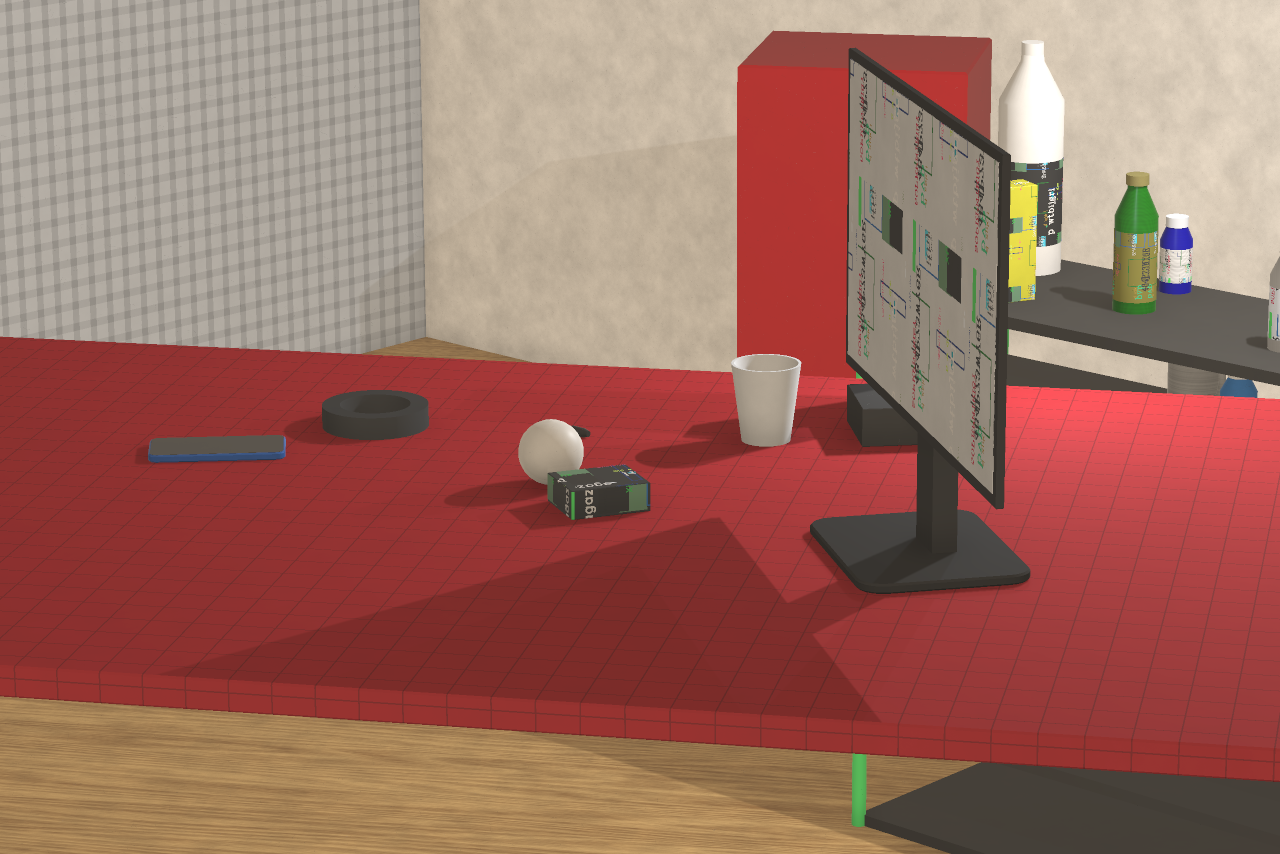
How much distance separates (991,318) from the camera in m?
3.618

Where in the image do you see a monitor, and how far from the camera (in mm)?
(927, 331), 3826 mm

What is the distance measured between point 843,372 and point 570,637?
2.934 metres

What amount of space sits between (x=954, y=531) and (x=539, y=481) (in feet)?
1.557

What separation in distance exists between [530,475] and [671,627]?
464 mm

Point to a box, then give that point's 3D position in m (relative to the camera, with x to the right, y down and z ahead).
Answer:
(599, 492), at (-0.040, 0.065, 4.043)

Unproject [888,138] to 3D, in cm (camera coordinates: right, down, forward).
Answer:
(23.9, -27.7, 392.0)

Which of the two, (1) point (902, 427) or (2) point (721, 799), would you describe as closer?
(1) point (902, 427)

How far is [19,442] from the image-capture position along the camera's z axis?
4319 millimetres

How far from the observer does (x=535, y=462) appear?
4126 millimetres

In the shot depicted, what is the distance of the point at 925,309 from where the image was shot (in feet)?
12.561

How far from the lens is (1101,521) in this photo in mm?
4028

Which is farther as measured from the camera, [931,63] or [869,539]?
[931,63]

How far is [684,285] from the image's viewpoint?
7718 mm

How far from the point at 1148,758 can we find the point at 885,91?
79.7 centimetres

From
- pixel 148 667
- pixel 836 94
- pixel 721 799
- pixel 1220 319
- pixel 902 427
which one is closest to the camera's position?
pixel 148 667

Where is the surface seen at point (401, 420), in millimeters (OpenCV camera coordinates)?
(-253, -7, 4324)

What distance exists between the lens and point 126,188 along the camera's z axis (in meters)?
7.585

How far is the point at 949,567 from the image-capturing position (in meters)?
3.855
